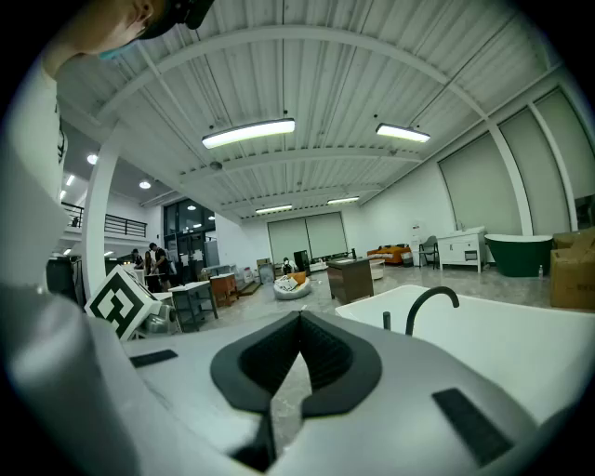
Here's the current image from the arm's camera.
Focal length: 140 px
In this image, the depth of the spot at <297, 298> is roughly 3.09 meters.
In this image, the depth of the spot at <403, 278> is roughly 2.85 meters.
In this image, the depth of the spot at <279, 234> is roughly 6.12 meters.
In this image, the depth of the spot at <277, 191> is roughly 4.10 meters.
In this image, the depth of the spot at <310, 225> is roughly 6.25 meters.
